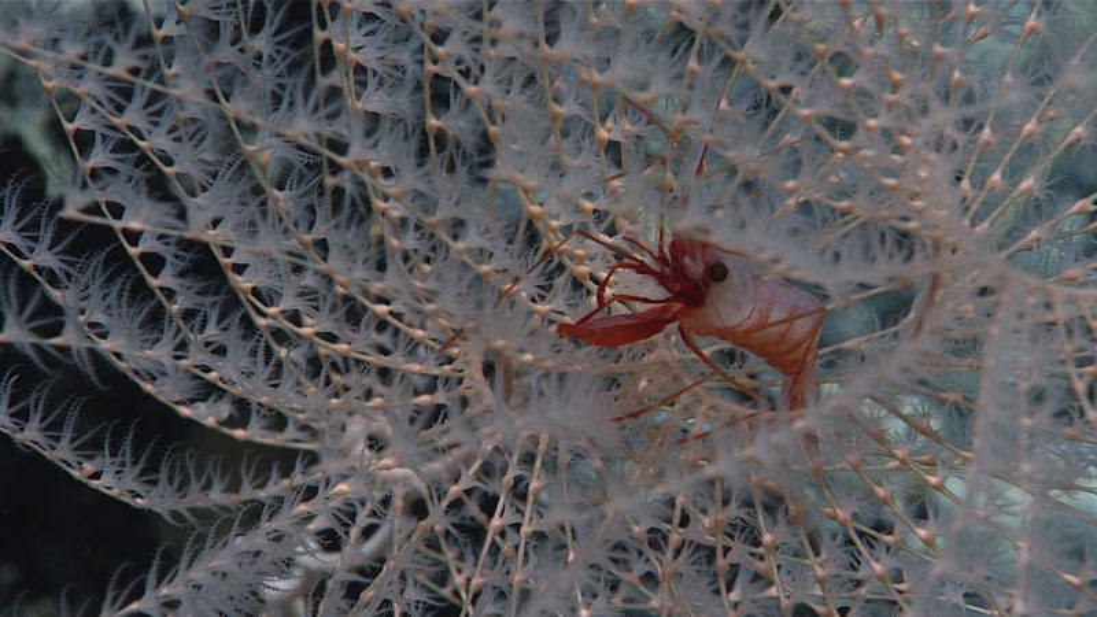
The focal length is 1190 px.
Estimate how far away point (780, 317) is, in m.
0.227
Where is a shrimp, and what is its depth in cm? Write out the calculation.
Location: (713, 313)
Endpoints: (576, 233), (817, 343)
Span in pixels = sqrt((817 - 576)^2 + (343 - 233)^2) = 265 px
Actual span ≈ 5.0 cm
Distance from the camera = focal length * actual span / span in pixels = 1190 * 5.0 / 265 = 22.5 cm
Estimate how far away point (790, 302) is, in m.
0.228
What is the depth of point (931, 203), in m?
0.205
